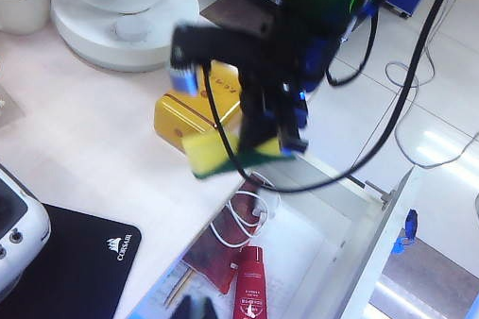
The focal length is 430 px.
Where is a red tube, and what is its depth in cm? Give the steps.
Pixel: (251, 306)
Endpoints: (234, 294), (265, 294)
Apparent size = 265 - 234 = 31 px
Real size ≈ 4.4 cm
Distance = focal length · real size / apparent size = 430 · 4.4 / 31 = 61.0 cm
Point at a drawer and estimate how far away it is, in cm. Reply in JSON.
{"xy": [358, 274], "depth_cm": 53.8}
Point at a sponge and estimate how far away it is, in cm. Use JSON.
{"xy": [222, 152], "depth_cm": 39.5}
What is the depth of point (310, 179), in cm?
72.8
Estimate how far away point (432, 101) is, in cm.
191.9
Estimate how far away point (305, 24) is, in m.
0.315
